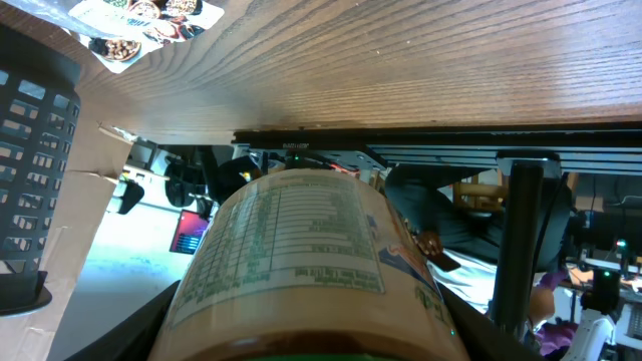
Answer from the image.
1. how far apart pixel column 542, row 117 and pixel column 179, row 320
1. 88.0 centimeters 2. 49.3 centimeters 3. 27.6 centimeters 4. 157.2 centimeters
3.
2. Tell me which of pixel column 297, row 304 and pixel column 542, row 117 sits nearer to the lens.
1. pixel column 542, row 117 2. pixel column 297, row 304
2.
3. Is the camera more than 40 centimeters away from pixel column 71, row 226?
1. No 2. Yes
2.
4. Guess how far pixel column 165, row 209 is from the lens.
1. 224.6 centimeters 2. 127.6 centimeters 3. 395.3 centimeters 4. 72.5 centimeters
3.
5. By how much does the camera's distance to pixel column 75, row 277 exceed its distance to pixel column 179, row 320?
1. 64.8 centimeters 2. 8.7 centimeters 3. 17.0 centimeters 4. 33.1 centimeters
1.
